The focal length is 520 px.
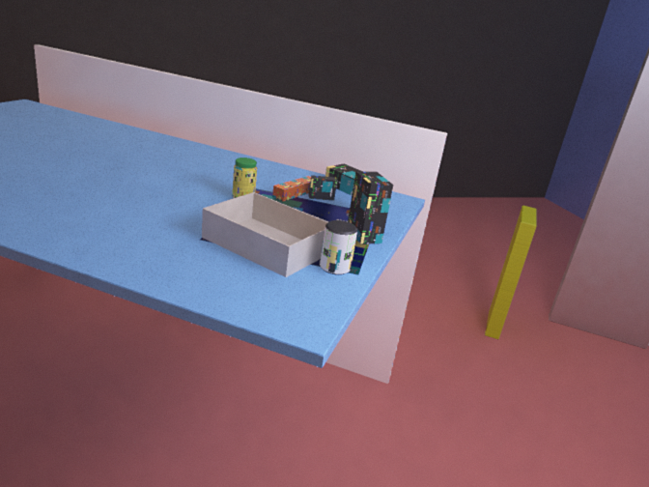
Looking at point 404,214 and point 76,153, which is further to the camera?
point 76,153

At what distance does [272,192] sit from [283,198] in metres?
0.044

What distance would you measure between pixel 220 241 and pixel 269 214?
18.2 centimetres

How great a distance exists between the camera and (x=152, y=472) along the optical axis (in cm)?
168.8

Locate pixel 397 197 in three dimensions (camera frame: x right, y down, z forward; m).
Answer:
(0.246, -0.155, 1.764)

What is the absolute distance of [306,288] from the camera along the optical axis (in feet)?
3.768

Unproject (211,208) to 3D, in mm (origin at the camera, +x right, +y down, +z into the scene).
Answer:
(-276, -87, 1294)

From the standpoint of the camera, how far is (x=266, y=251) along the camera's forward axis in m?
1.191

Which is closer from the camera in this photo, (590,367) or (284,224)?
(284,224)

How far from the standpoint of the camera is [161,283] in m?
1.090

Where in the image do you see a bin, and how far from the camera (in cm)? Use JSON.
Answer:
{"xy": [268, 224], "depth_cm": 141.1}

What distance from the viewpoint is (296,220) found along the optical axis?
135.3 cm

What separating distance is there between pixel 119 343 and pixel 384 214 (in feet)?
4.701

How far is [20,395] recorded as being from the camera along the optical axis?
1.911m

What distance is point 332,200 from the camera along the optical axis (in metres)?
1.656

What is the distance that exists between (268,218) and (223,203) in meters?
0.138

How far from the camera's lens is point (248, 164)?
149.8 centimetres

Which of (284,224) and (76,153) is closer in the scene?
(284,224)

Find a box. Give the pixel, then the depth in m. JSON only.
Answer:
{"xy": [292, 188], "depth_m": 1.605}
